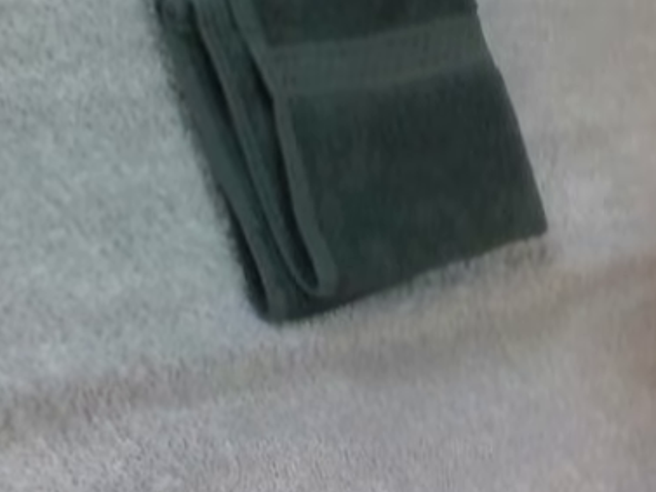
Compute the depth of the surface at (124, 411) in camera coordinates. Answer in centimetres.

29.3 cm.

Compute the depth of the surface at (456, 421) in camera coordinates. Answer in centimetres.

36.7 cm.

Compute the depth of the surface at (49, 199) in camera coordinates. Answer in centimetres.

29.1 cm.

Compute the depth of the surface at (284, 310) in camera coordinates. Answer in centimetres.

33.0 cm.

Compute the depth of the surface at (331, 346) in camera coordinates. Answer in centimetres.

34.0 cm.

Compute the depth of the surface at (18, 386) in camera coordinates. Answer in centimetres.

27.6 cm.

